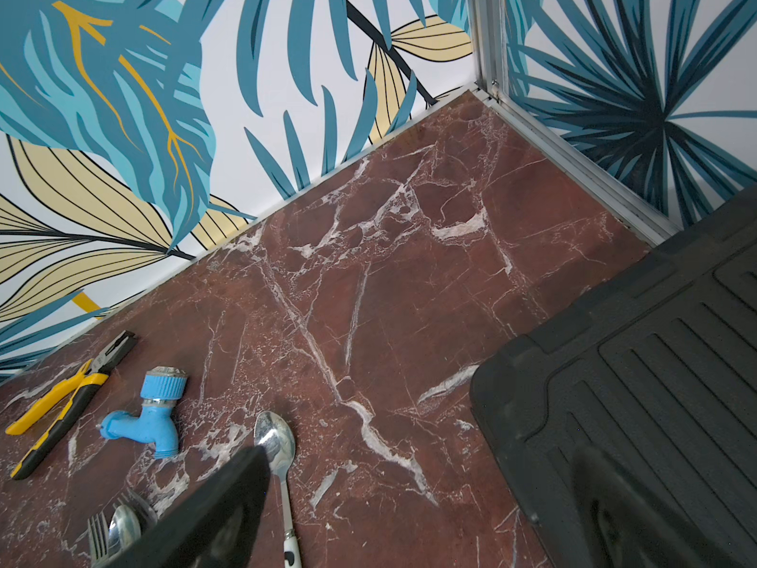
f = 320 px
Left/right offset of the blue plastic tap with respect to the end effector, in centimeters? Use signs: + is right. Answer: -28
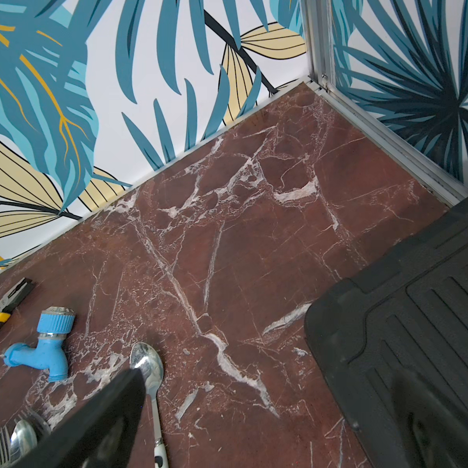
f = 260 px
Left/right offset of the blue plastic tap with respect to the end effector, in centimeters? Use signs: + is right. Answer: -28
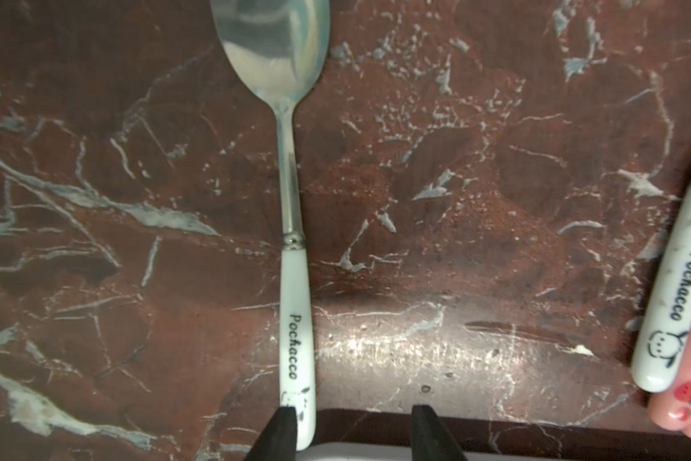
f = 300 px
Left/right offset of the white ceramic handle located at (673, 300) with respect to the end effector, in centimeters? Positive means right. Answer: 12
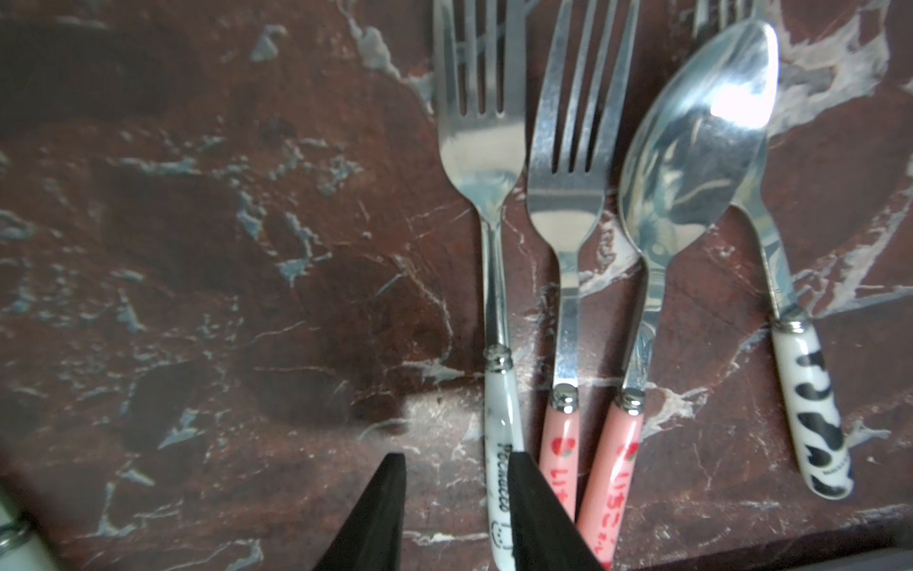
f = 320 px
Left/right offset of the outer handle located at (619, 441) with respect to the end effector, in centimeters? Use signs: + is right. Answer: 5
